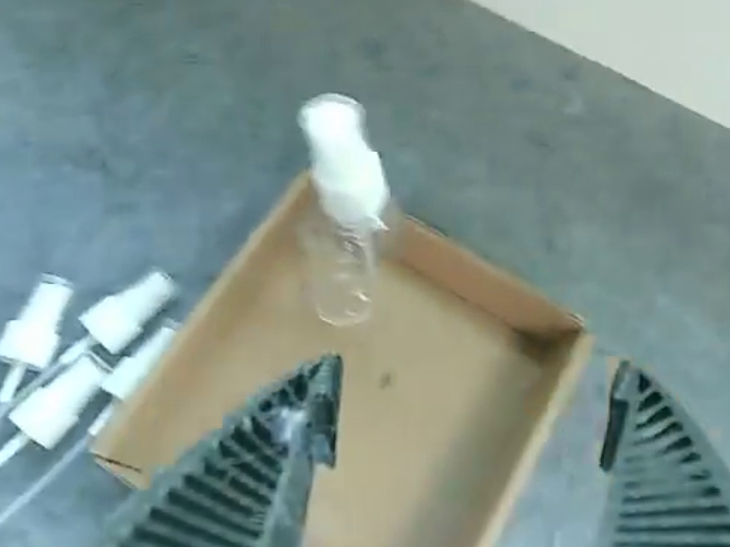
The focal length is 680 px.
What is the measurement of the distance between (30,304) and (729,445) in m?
0.332

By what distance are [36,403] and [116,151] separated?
13.4cm

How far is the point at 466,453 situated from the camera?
0.313m

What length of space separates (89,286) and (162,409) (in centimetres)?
7.7

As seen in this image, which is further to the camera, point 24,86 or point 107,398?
point 24,86

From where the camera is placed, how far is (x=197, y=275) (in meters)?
0.338

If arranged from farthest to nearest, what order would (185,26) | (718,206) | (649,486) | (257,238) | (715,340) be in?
(185,26) > (718,206) > (715,340) > (257,238) > (649,486)

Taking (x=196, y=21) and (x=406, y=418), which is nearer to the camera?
(x=406, y=418)

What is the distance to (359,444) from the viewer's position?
313 millimetres

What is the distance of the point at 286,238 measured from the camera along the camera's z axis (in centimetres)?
33.1

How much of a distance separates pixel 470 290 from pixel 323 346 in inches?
2.99

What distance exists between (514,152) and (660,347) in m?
0.128

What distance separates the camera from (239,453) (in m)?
0.100

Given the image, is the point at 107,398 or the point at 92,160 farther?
the point at 92,160

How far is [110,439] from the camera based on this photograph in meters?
0.271

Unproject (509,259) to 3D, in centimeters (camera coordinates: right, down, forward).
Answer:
(7.5, -0.7, 34.7)

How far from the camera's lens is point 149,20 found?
0.389 m

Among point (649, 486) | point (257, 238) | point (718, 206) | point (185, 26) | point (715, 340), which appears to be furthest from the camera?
point (185, 26)

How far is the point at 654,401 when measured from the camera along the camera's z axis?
0.103 m

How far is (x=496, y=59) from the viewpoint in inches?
15.35

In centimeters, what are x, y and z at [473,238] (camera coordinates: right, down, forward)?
(5.7, -1.8, 35.1)

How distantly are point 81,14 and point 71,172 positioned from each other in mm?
100

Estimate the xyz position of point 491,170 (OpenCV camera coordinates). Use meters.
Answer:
(0.069, -0.056, 0.365)
